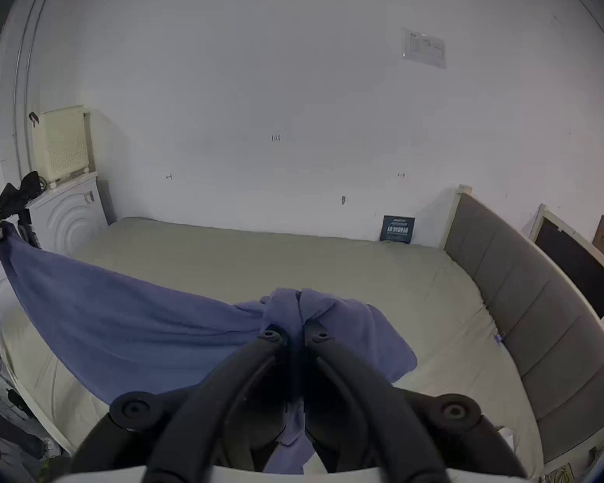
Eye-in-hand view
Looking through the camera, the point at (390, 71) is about 71.6 cm away.
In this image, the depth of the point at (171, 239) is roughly 99.0 cm.
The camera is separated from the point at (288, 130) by 90.7 cm.
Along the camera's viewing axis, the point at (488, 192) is 91.2 cm out.
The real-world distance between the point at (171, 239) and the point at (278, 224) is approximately 56.7 cm.
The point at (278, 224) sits 114.2 cm from the camera.
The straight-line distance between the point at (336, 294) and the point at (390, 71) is 95.7 cm.
